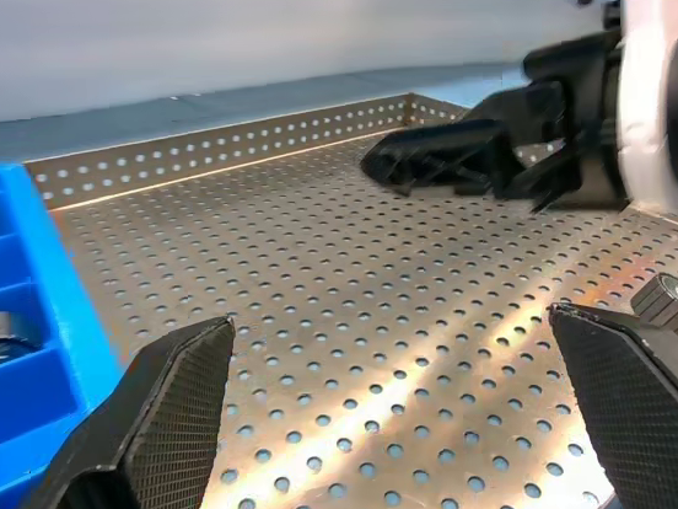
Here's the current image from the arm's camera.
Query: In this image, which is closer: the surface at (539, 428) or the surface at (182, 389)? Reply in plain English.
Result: Between the surface at (182, 389) and the surface at (539, 428), the nearer to the camera turns out to be the surface at (182, 389).
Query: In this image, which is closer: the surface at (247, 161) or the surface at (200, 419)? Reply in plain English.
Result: Between the surface at (200, 419) and the surface at (247, 161), the nearer to the camera turns out to be the surface at (200, 419).
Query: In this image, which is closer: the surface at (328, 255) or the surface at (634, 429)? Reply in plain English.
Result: Between the surface at (634, 429) and the surface at (328, 255), the nearer to the camera turns out to be the surface at (634, 429).
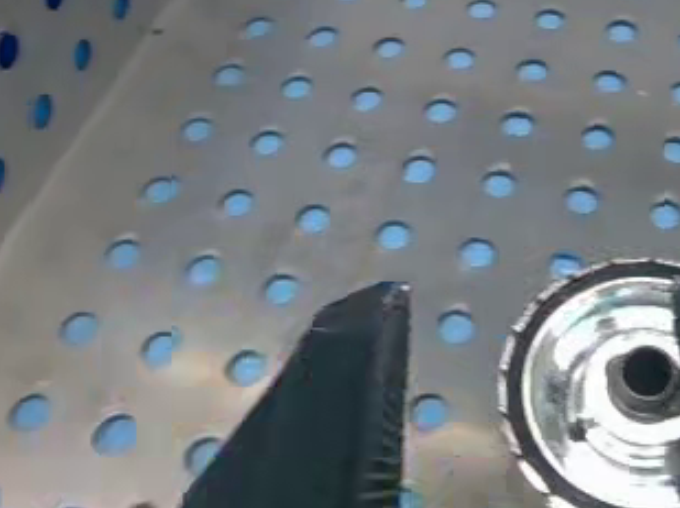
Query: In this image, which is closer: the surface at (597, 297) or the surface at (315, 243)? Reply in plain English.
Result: Between the surface at (315, 243) and the surface at (597, 297), the nearer to the camera turns out to be the surface at (597, 297).
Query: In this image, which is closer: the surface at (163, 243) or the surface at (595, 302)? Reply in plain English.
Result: Between the surface at (595, 302) and the surface at (163, 243), the nearer to the camera turns out to be the surface at (595, 302).
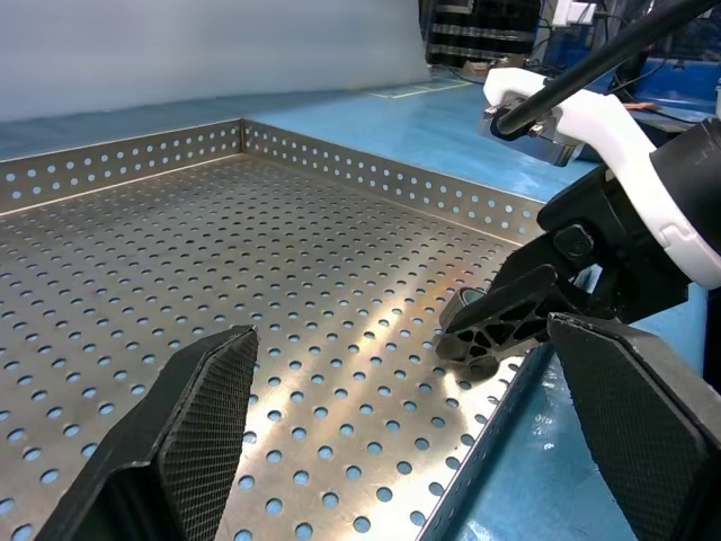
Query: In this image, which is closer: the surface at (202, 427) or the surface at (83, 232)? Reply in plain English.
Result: Between the surface at (83, 232) and the surface at (202, 427), the nearer to the camera turns out to be the surface at (202, 427).
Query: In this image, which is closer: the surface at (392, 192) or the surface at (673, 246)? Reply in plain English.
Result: Between the surface at (673, 246) and the surface at (392, 192), the nearer to the camera turns out to be the surface at (673, 246).
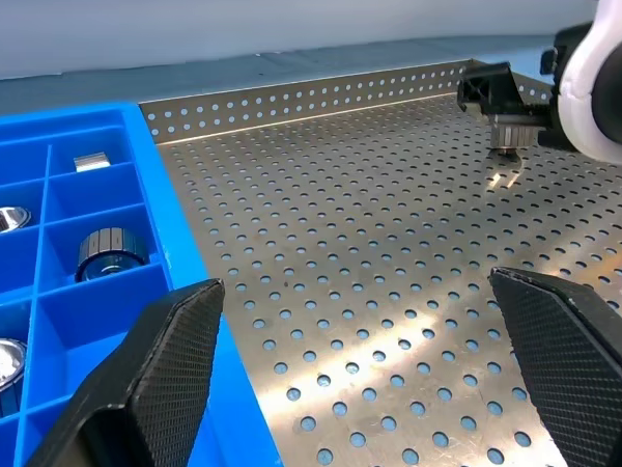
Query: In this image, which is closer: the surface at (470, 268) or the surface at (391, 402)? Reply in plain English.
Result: Between the surface at (391, 402) and the surface at (470, 268), the nearer to the camera turns out to be the surface at (391, 402).
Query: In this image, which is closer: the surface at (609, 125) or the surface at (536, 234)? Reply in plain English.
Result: Between the surface at (536, 234) and the surface at (609, 125), the nearer to the camera turns out to be the surface at (609, 125).
